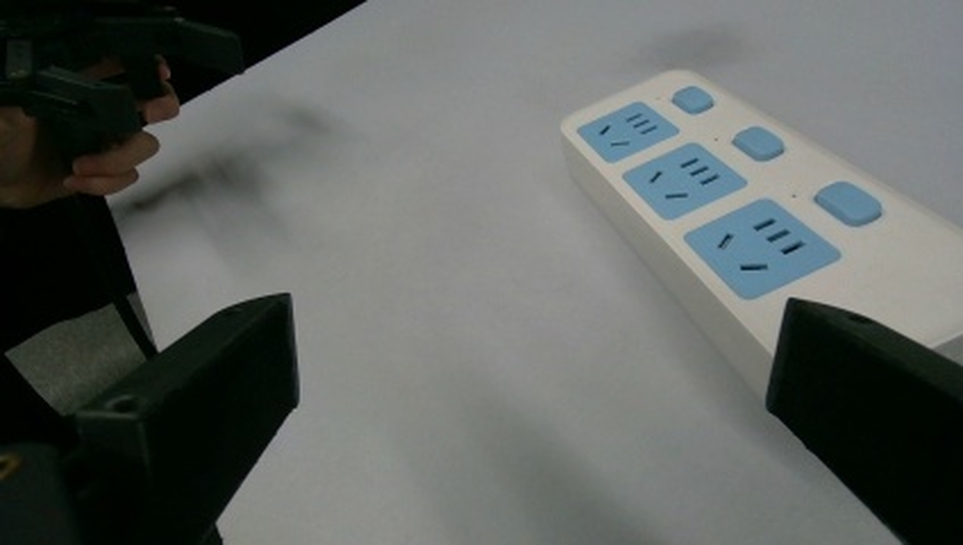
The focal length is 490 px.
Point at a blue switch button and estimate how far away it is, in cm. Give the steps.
Position in the image: (843, 198)
Edges: (824, 187), (873, 220)
Apparent size = √((873 - 824)² + (220 - 187)²) = 59 px
Physical size ≈ 1.8 cm
Depth = focal length × physical size / apparent size = 490 × 1.8 / 59 = 14.9 cm
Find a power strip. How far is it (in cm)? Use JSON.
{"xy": [759, 223], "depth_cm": 16.2}
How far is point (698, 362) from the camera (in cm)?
16.9
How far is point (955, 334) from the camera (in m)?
0.123
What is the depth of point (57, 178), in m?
0.316
